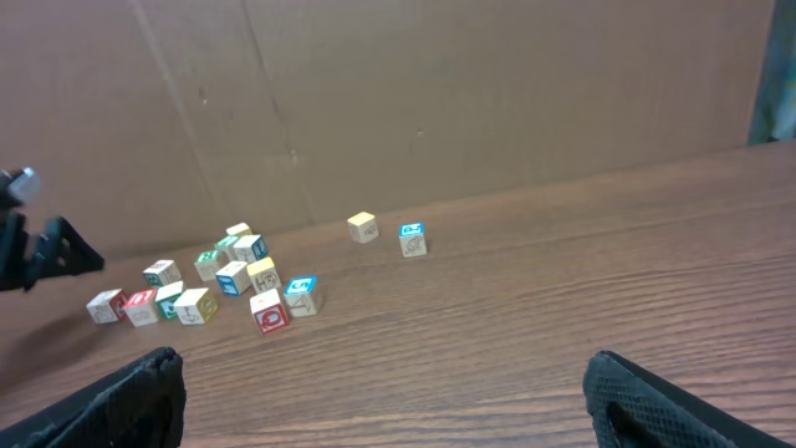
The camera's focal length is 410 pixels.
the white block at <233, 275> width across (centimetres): 3.6
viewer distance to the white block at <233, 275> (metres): 0.485
